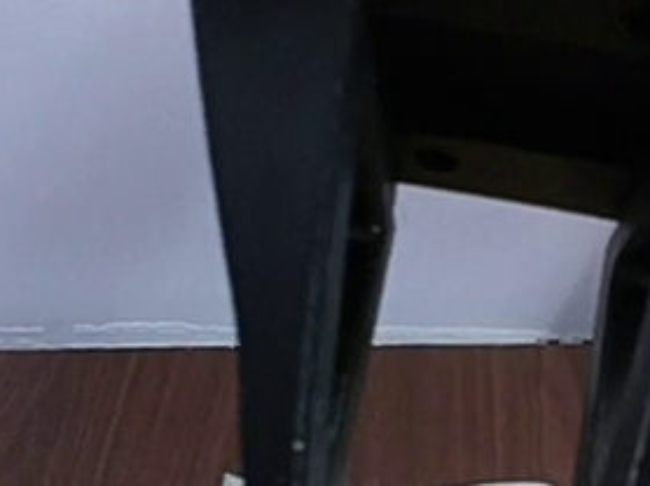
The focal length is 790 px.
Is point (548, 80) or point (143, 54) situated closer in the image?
point (548, 80)

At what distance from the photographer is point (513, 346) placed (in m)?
0.582

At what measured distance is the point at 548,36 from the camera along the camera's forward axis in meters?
0.089

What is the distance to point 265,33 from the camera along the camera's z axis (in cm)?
8.0

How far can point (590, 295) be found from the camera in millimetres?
633

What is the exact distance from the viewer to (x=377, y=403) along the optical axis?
1.774ft

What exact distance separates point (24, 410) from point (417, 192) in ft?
1.108

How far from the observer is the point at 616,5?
81 mm

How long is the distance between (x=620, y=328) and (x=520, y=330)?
1.851 ft

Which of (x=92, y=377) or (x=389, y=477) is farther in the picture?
(x=92, y=377)

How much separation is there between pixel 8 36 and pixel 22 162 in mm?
103

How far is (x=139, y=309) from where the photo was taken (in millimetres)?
664

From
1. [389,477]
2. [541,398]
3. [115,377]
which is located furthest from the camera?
[115,377]

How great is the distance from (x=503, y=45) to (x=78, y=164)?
54.9cm

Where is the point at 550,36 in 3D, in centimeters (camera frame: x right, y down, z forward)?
(2.6, -2.5, 8.9)

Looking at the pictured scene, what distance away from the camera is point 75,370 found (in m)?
0.587

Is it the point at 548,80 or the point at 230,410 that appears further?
the point at 230,410

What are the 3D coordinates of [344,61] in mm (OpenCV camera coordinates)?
(2, -18, 79)

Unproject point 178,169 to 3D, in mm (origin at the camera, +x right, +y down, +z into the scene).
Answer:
(-113, -58, 603)

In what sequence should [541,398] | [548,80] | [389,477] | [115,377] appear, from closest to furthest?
[548,80] → [389,477] → [541,398] → [115,377]

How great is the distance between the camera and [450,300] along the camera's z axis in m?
0.642

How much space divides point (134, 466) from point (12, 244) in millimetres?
248

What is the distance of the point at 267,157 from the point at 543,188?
59mm
